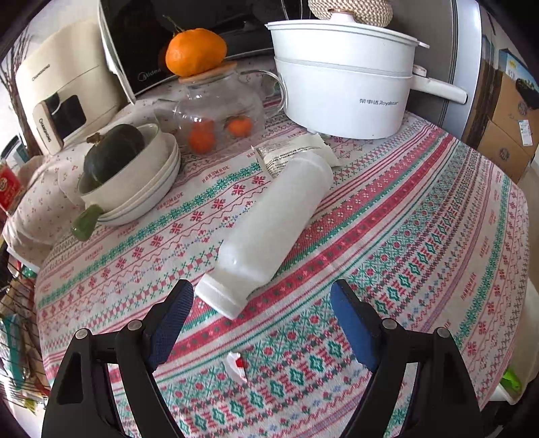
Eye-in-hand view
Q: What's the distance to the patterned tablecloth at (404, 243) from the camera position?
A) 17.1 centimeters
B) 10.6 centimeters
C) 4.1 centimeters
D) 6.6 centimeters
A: A) 17.1 centimeters
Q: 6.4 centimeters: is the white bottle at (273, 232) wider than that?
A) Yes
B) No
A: B) No
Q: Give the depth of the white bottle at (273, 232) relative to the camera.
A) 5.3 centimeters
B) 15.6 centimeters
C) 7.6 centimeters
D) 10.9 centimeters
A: B) 15.6 centimeters
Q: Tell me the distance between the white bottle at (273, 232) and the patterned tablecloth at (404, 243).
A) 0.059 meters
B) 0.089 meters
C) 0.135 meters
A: C) 0.135 meters
